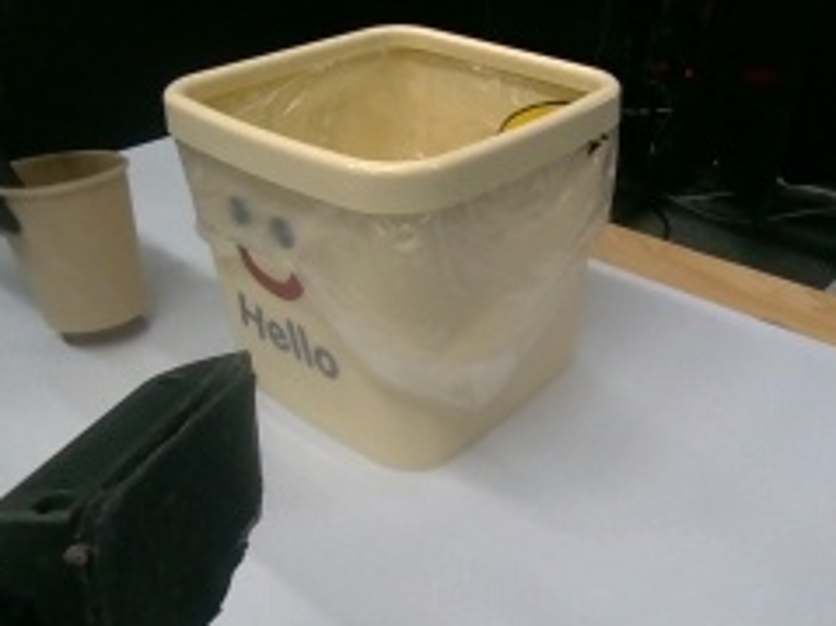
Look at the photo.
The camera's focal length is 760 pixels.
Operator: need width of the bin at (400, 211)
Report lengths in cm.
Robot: ~18.6 cm
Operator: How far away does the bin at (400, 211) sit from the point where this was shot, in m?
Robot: ~0.263 m
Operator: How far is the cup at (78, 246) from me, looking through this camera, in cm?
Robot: ~38.4 cm
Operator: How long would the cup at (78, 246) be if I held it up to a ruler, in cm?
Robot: ~9.9 cm
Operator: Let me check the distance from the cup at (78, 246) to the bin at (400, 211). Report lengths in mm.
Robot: ~216 mm
